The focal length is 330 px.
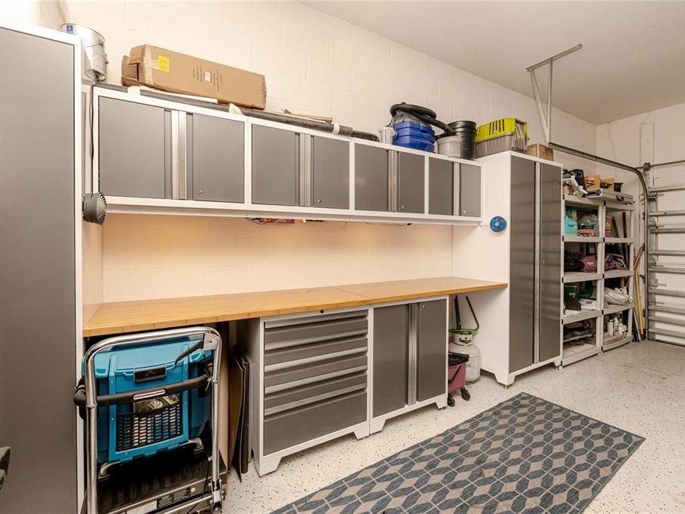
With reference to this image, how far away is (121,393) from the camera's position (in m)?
1.34

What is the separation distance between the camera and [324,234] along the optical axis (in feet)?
9.20

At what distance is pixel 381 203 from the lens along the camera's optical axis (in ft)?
8.46

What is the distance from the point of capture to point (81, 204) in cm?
149

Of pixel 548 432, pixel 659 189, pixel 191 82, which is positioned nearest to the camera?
pixel 191 82

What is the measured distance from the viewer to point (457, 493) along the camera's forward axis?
178 centimetres

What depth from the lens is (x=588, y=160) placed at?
5.23m

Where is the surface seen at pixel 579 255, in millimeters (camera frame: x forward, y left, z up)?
(4066, -2990, 25)

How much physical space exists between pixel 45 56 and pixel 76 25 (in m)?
0.54

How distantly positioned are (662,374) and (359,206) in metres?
3.76

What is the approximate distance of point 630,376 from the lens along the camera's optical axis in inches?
131

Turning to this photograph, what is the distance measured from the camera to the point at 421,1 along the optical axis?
2.67 metres

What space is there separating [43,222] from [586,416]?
3.65m

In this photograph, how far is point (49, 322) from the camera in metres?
1.43

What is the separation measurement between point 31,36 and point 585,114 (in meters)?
6.26

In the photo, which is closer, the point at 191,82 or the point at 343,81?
the point at 191,82

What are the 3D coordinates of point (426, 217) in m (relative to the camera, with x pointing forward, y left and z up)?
(2.81, -0.73, 0.34)

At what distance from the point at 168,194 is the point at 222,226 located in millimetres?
550

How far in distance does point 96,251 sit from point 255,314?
98 centimetres

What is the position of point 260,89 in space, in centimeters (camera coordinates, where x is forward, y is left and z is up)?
(216, 54, 110)

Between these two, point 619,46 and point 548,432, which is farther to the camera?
point 619,46

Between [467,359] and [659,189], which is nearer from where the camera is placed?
[467,359]

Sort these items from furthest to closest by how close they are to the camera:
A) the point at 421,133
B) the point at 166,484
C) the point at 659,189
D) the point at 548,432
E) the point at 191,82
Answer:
the point at 659,189, the point at 421,133, the point at 548,432, the point at 191,82, the point at 166,484
